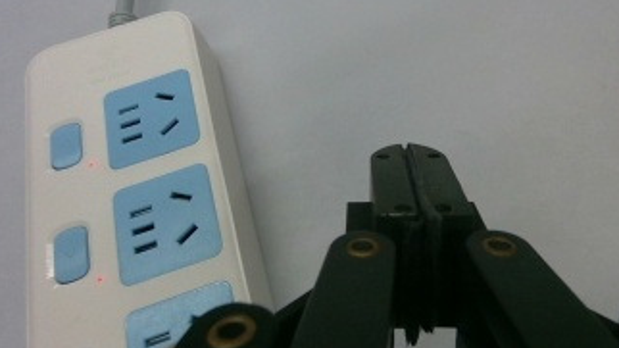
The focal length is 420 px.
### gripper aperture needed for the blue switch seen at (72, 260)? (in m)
0.011

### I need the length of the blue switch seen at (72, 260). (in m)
0.018

